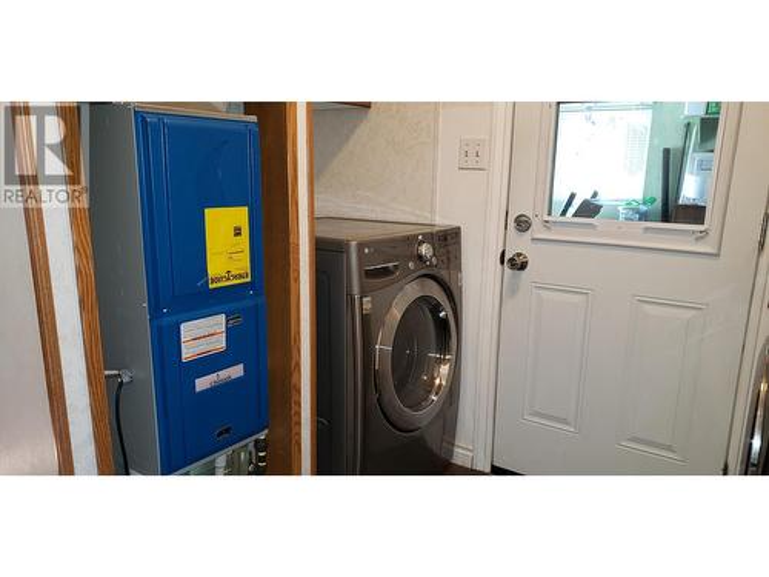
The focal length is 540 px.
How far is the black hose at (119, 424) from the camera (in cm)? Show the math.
Endpoints: (118, 374), (124, 474)
Physical span ≈ 23.5 cm
Span in pixels = sqrt((124 - 118)^2 + (474 - 374)^2) = 100 px
Depth = focal length * physical span / span in pixels = 540 * 23.5 / 100 = 126.9 cm
